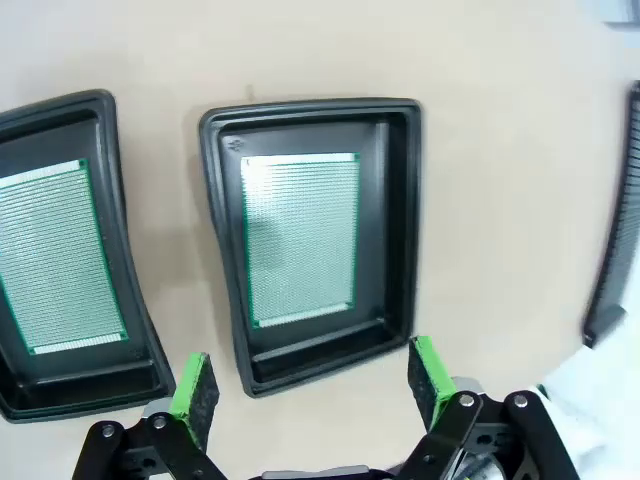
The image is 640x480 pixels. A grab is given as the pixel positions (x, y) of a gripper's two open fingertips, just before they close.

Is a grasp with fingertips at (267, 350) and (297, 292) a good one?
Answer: No

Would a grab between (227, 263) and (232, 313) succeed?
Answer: No

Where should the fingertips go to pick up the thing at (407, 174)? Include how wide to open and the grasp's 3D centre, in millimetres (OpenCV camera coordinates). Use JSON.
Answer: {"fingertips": [[203, 271], [250, 261]], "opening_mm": 31, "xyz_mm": [-58, 13, 221]}

